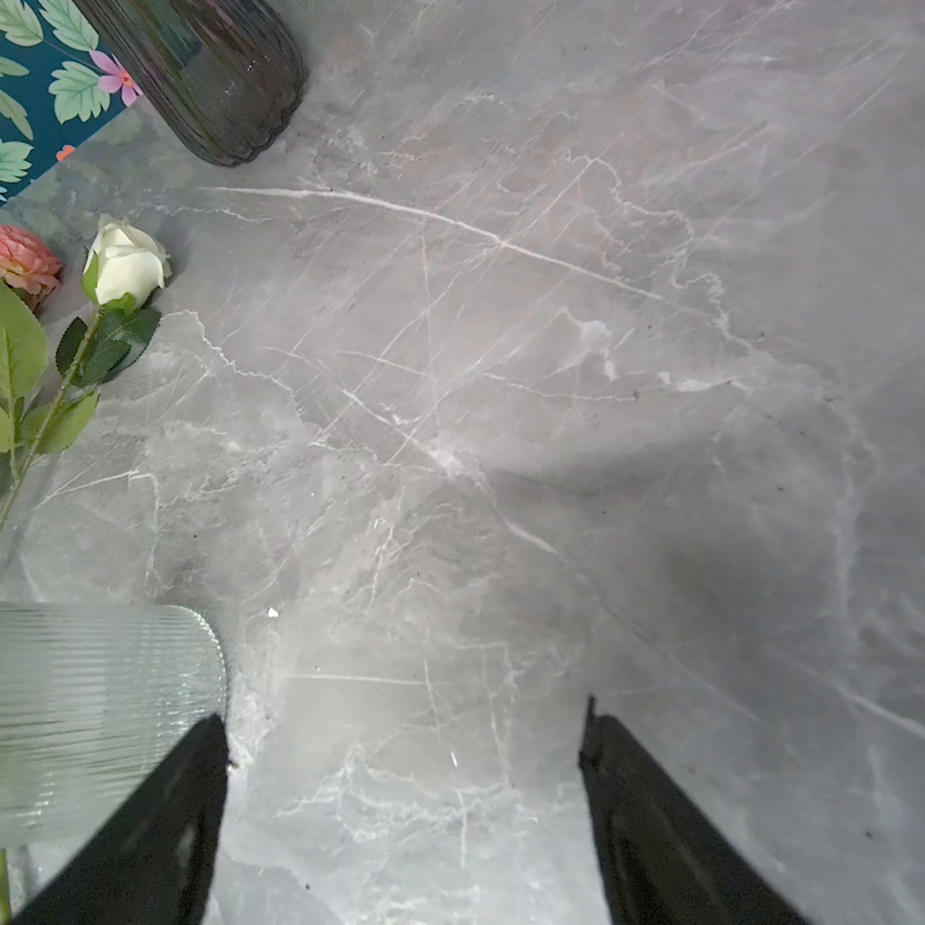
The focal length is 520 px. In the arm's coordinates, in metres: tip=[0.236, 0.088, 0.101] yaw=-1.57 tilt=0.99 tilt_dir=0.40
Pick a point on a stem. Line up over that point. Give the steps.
Stem: at (86, 341)
Spot straight below the gripper: (543, 719)
Error right in the image ≈ -0.283 m
Error up in the image ≈ 0.217 m
Image right, in the arm's axes = (cos(yaw), sin(yaw)) = (cos(-1.57), sin(-1.57)) = (0.001, -1.000)
Image up, in the arm's axes = (-sin(yaw), cos(yaw)) = (1.000, 0.001)
Move = error right × image right + error up × image up = -0.283 × (0.001, -1.000) + 0.217 × (1.000, 0.001) = (0.217, 0.283) m
New position = tip + move = (0.236, 0.088) + (0.217, 0.283) = (0.453, 0.371) m
Length of the move = √(0.217² + 0.283²) = 0.357 m
Already lined up (within 0.02 m)? 0.357 ≥ 0.02, so no
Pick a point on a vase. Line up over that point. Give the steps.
Vase: at (210, 55)
Spot straight below the gripper: (543, 719)
Error right in the image ≈ -0.140 m
Error up in the image ≈ 0.335 m
Image right, in the arm's axes = (cos(yaw), sin(yaw)) = (cos(-1.57), sin(-1.57)) = (0.001, -1.000)
Image up, in the arm's axes = (-sin(yaw), cos(yaw)) = (1.000, 0.001)
Move = error right × image right + error up × image up = -0.140 × (0.001, -1.000) + 0.335 × (1.000, 0.001) = (0.335, 0.140) m
New position = tip + move = (0.236, 0.088) + (0.335, 0.140) = (0.571, 0.228) m
Length of the move = √(0.335² + 0.140²) = 0.363 m
Already lined up (within 0.02 m)? 0.363 ≥ 0.02, so no
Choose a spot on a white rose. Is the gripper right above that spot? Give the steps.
White rose: at (128, 267)
Spot straight below the gripper: (543, 719)
Error right in the image ≈ -0.235 m
Error up in the image ≈ 0.250 m
Image right, in the arm's axes = (cos(yaw), sin(yaw)) = (cos(-1.57), sin(-1.57)) = (0.001, -1.000)
Image up, in the arm's axes = (-sin(yaw), cos(yaw)) = (1.000, 0.001)
Move = error right × image right + error up × image up = -0.235 × (0.001, -1.000) + 0.250 × (1.000, 0.001) = (0.250, 0.235) m
New position = tip + move = (0.236, 0.088) + (0.250, 0.235) = (0.486, 0.323) m
Length of the move = √(0.250² + 0.235²) = 0.343 m
Lined up (within 0.02 m)? 0.343 ≥ 0.02, so no
